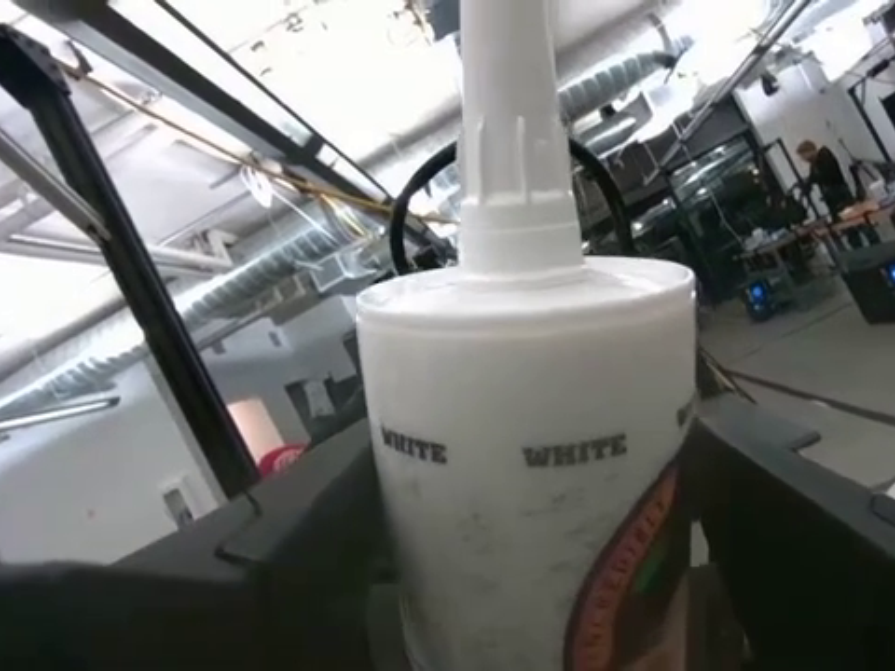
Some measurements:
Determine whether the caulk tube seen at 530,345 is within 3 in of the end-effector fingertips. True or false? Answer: True
